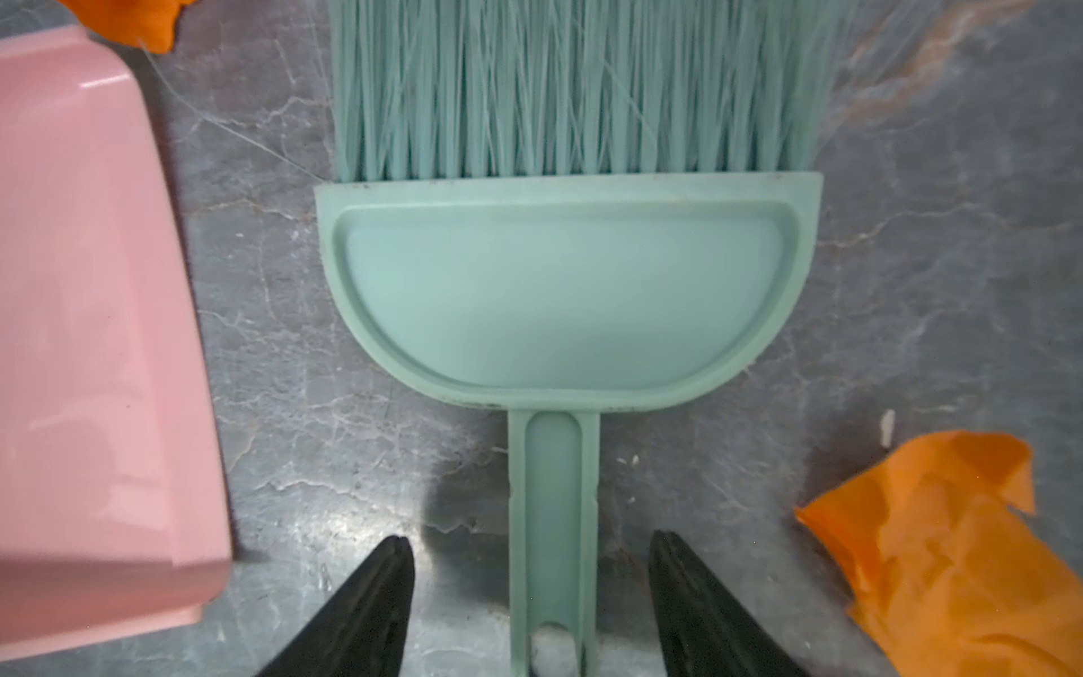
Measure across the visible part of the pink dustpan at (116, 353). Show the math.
Real span ≈ 14.4 cm
Endpoints: (116, 55), (116, 639)
Span in pixels = 639 - 55 = 584 px
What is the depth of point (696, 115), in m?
0.10
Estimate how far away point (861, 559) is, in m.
0.09
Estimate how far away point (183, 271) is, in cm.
10.9
